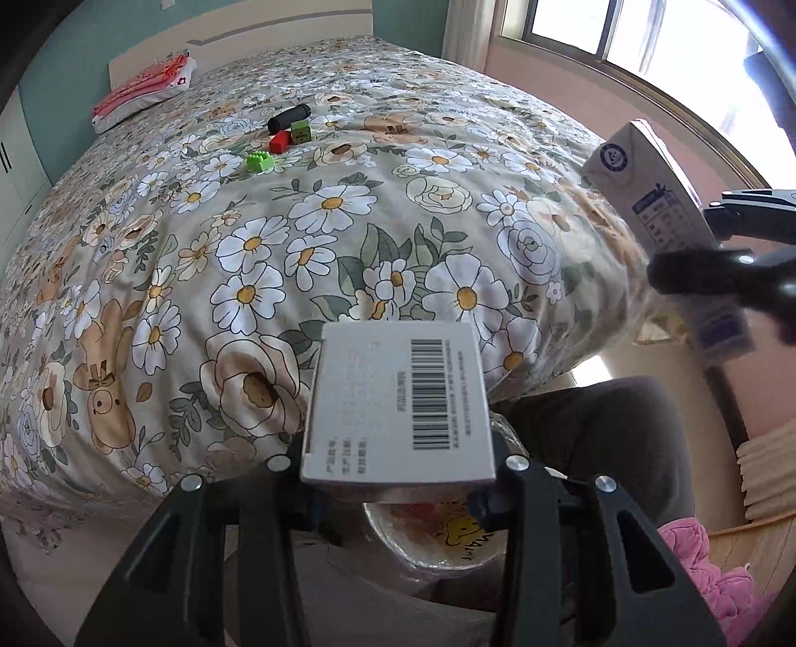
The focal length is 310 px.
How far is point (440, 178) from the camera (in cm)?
29.8
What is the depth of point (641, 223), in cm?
9.6
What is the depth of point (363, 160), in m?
0.331
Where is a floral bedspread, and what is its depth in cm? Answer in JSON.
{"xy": [172, 286], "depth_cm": 22.0}
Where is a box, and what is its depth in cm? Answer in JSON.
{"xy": [399, 412], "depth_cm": 6.9}
